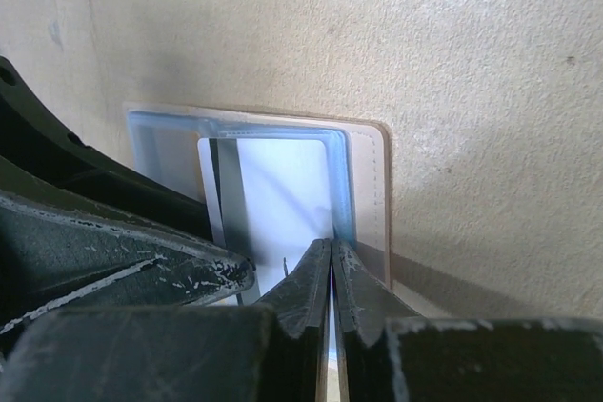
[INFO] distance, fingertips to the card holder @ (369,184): 0.03m.
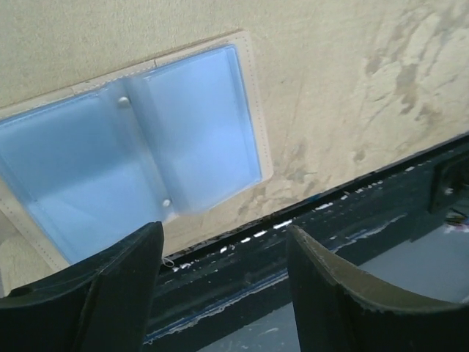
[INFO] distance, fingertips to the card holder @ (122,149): 0.08m.
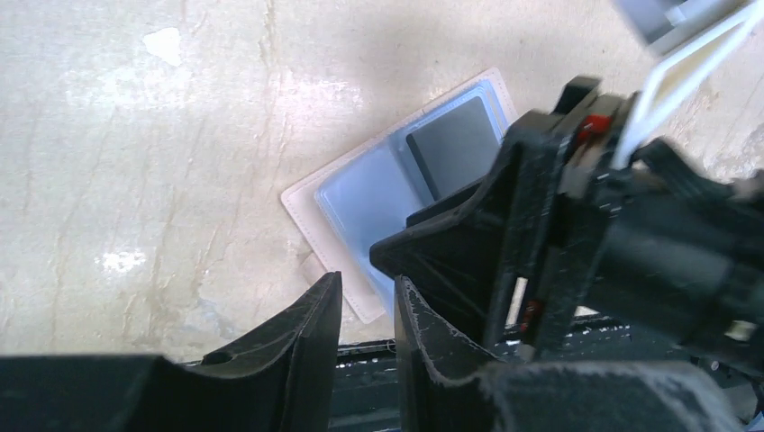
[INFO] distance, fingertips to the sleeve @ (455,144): 0.13m.
